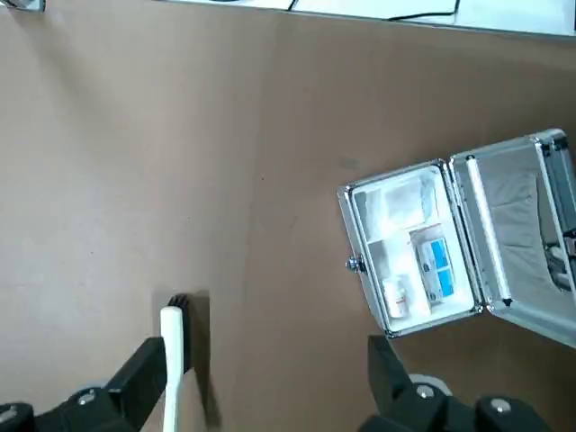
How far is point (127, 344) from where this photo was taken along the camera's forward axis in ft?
2.188

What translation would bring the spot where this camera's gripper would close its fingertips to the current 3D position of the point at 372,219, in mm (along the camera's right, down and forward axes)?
(137, -52, 386)

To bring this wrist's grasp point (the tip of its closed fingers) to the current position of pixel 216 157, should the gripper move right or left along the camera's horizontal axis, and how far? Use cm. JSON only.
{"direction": "left", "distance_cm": 12.5}

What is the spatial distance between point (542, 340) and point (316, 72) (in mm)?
657

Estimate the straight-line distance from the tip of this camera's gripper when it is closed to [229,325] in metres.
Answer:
0.537

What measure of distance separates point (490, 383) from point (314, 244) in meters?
0.433

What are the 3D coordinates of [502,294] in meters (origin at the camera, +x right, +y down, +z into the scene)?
(0.320, 0.116, 0.518)

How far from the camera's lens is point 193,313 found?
0.660 metres

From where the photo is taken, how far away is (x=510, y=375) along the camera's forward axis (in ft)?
2.168

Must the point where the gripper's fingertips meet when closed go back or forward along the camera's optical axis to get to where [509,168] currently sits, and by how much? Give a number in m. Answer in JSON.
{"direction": "forward", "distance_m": 0.279}

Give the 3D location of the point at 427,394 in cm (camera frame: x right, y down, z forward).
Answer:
(3.8, 4.8, 9.3)

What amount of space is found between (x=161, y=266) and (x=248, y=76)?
1.269 feet

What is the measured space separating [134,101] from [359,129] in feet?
1.357

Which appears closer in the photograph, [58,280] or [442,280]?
[442,280]

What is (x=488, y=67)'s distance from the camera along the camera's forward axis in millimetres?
622

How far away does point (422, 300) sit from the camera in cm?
55.0

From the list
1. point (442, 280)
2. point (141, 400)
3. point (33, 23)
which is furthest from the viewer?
point (33, 23)

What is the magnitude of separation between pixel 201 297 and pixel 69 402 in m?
0.584

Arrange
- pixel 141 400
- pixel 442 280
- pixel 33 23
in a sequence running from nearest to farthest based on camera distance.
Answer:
pixel 141 400 → pixel 442 280 → pixel 33 23

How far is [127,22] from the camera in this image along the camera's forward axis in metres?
0.624

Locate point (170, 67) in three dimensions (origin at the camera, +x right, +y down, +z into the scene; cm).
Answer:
(-21.5, -27.2, 62.9)

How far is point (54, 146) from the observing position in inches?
25.22

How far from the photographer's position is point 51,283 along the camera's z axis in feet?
2.169

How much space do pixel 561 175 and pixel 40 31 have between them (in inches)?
32.87

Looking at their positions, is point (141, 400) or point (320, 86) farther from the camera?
point (320, 86)

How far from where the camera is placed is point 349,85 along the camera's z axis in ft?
2.059
